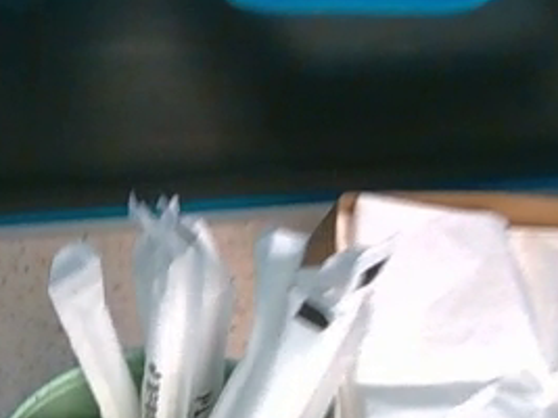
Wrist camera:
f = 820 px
[request] what is distance of the spot at (299,67) to the camera
[reply] 0.368 meters
[request] what is distance of the spot at (320,9) to the camera
[reply] 0.335 meters
[request] what is distance of the spot at (320,17) to the camera
[reply] 0.339 meters
[request] what is distance of the spot at (515,61) to the camera
[reply] 0.405 meters
[request] what is distance of the spot at (241,74) to the camera
[reply] 0.362 meters
[request] what is distance of the spot at (433,118) to the camera
[reply] 0.437 meters
